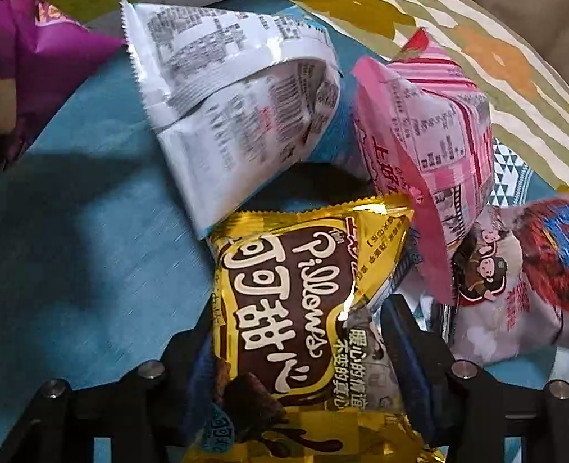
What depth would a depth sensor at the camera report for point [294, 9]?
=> approx. 0.281 m
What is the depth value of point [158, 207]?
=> approx. 0.168 m
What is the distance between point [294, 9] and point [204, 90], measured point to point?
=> approx. 0.233 m
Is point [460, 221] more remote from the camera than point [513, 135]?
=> nope
